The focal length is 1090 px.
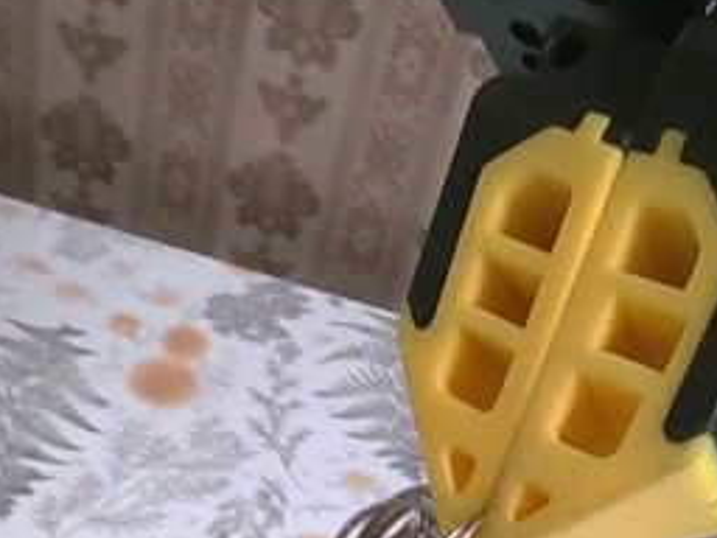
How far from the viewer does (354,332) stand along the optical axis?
734 millimetres

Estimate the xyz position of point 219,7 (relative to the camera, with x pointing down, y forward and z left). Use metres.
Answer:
(-0.165, 0.728, 0.089)

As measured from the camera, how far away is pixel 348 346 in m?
0.710

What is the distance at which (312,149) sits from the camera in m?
0.768

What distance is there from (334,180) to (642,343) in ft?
2.076

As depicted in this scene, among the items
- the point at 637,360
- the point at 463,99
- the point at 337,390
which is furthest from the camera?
the point at 463,99

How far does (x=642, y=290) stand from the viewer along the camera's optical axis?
0.144m

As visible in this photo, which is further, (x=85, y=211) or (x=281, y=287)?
(x=85, y=211)

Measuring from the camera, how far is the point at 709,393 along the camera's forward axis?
136 mm

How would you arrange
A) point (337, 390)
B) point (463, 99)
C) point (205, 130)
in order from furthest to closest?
point (205, 130) → point (463, 99) → point (337, 390)

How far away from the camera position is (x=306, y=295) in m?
0.743

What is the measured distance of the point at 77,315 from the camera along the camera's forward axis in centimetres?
67.8

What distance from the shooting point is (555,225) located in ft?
0.523

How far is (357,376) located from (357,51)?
0.682 ft

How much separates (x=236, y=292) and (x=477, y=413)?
582 millimetres

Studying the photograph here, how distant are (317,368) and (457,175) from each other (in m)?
0.529

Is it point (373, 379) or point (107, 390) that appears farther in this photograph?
point (373, 379)

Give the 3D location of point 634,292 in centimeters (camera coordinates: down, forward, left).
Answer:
(0.3, 14.5, -3.6)

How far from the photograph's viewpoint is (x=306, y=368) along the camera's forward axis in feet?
2.239

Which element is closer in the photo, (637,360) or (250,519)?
(637,360)

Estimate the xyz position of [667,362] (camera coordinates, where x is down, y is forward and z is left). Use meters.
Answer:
(0.013, 0.148, -0.042)

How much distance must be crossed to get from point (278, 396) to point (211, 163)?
0.208m

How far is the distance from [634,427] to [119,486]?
470 millimetres
